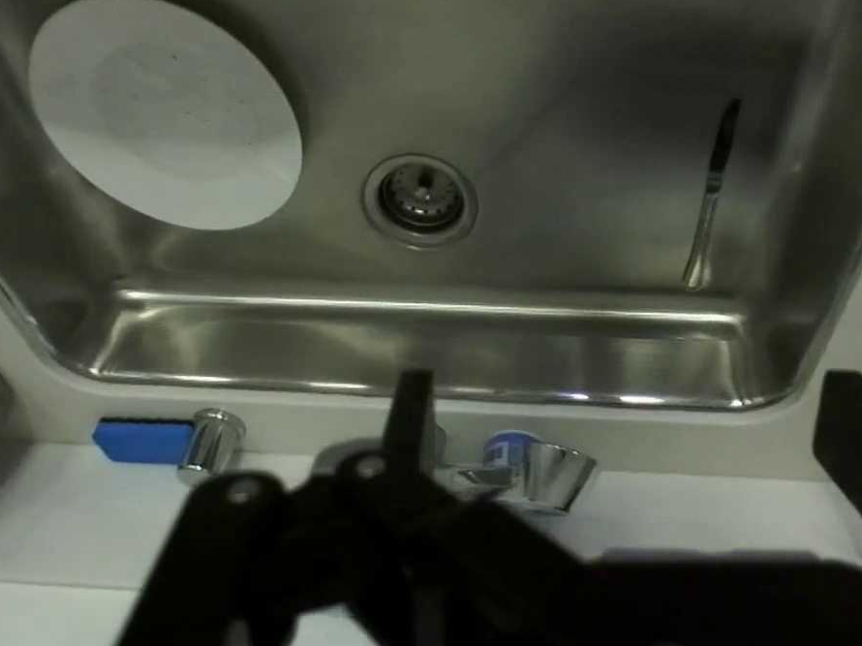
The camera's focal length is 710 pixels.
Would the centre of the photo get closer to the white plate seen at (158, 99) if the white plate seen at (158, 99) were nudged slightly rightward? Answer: Yes
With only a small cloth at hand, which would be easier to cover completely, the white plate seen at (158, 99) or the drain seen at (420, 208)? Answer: The drain
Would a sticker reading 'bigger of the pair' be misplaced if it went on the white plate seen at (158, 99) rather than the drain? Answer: No
